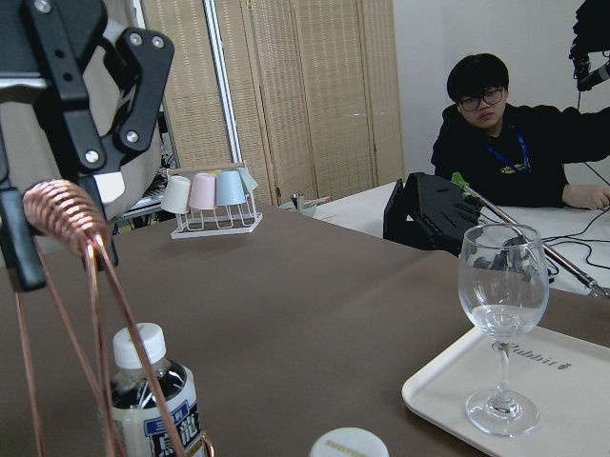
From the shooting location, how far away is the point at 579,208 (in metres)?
1.269

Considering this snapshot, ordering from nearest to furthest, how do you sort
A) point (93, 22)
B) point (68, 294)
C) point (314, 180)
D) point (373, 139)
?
point (93, 22), point (68, 294), point (314, 180), point (373, 139)

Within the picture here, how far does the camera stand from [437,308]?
0.666 meters

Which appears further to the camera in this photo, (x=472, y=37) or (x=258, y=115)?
(x=472, y=37)

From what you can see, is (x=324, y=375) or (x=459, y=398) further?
(x=324, y=375)

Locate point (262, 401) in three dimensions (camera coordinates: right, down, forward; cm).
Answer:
(-5.2, 20.8, 52.5)

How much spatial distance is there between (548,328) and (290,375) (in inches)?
13.52

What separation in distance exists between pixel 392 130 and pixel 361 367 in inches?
89.81

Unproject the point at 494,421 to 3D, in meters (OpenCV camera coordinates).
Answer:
(0.188, 0.194, 0.439)

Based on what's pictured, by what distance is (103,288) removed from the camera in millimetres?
922

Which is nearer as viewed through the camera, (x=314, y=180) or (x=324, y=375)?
(x=324, y=375)

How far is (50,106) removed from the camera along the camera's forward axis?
0.203 m

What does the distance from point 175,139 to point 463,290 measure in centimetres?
167.0

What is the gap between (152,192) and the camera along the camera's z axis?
6.522 feet

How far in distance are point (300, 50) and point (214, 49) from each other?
0.937 m

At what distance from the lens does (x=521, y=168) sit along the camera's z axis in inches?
62.65

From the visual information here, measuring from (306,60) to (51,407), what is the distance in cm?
196.5

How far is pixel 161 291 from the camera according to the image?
86.9 cm

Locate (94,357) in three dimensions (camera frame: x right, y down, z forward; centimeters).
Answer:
(-32.0, 19.8, 66.7)

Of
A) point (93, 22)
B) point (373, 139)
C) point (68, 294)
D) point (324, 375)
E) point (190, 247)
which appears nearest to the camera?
point (93, 22)

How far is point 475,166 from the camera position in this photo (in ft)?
5.069

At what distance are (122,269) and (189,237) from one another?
0.211 metres

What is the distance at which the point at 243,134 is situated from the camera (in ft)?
6.225
